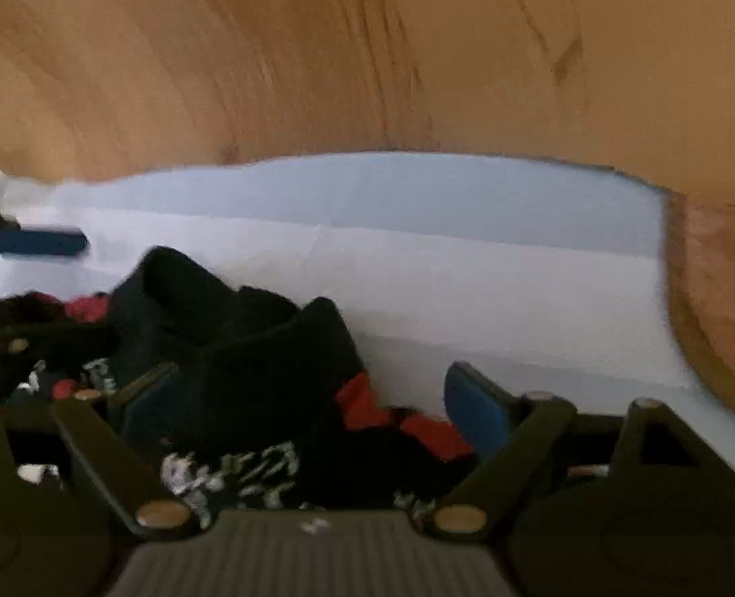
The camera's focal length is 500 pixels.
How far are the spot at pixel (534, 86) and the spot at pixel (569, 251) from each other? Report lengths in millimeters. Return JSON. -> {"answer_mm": 100}
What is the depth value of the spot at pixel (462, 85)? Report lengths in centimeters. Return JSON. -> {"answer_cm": 25.4}
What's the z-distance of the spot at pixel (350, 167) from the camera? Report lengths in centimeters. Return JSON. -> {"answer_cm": 27.5}
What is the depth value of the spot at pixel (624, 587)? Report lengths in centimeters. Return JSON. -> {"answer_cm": 4.4}
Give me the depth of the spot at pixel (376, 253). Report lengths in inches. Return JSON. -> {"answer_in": 8.9}
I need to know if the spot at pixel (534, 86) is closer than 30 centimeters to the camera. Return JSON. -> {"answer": true}
